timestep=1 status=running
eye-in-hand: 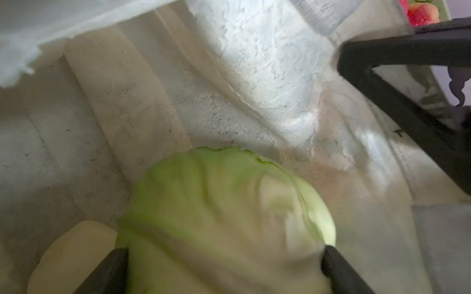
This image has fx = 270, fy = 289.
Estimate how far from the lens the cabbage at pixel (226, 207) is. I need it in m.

0.087

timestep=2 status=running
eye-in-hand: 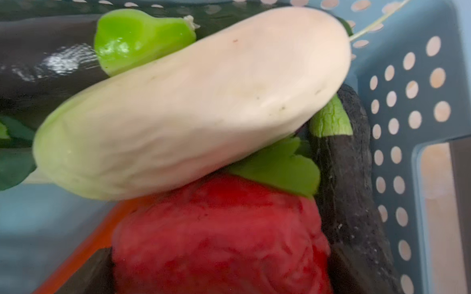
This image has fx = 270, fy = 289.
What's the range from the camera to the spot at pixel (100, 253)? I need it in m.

0.091

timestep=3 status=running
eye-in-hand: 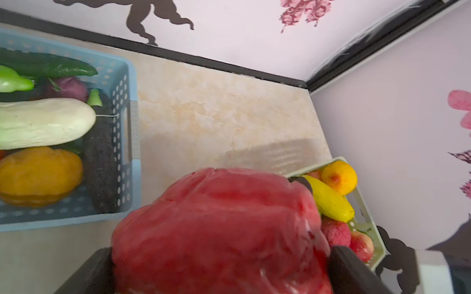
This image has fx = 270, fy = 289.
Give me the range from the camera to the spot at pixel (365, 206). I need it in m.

0.645

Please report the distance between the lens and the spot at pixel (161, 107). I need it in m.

0.488

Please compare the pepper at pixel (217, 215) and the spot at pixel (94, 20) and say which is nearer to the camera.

pepper at pixel (217, 215)

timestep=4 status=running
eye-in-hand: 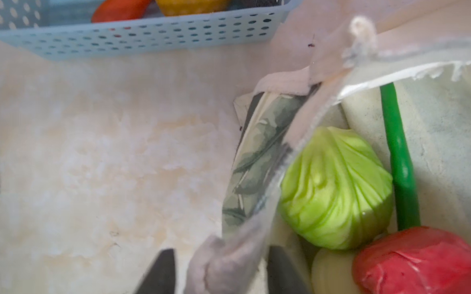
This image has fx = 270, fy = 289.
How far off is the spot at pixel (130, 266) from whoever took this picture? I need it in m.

0.292

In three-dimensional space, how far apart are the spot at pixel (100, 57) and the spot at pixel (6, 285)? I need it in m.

0.248

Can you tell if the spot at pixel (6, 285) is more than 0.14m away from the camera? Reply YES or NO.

YES

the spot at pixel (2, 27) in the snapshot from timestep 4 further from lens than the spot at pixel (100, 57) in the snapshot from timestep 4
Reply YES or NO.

NO

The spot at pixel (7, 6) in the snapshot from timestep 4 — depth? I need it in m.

0.238

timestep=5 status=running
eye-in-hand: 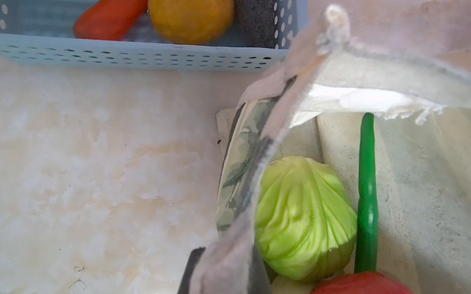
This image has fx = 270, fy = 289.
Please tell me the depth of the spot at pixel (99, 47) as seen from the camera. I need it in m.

0.206

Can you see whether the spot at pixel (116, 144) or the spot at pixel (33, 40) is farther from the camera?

spot at pixel (116, 144)

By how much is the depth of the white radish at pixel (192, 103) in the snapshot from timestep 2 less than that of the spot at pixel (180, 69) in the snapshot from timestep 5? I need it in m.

0.201

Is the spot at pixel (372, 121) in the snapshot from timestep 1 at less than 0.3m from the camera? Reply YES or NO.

YES

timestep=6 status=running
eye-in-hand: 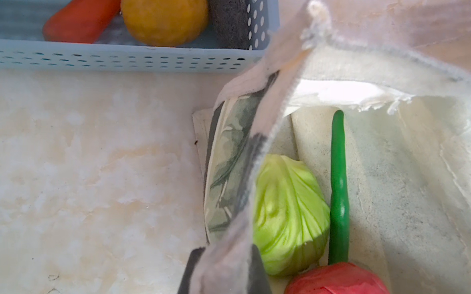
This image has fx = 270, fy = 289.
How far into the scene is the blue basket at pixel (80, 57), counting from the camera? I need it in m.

0.221

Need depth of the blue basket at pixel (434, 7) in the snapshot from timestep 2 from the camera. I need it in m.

0.120

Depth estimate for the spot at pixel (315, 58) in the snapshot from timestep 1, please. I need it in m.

0.122

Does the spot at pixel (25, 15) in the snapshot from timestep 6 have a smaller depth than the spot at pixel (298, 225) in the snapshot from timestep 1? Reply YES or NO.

NO

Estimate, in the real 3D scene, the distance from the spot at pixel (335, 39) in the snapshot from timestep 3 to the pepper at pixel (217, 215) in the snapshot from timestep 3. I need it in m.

0.778

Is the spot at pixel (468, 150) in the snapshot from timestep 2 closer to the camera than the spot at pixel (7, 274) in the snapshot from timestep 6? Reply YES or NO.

YES

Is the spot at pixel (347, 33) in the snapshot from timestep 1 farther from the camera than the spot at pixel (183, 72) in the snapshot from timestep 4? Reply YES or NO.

NO

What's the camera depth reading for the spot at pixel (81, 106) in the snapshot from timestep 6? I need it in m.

0.265

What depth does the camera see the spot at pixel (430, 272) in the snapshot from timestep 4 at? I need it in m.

0.182

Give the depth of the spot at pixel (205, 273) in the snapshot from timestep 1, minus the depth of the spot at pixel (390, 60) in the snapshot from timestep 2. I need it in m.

-0.073

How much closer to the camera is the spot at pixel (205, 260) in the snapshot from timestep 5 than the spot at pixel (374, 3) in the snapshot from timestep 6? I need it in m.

0.295

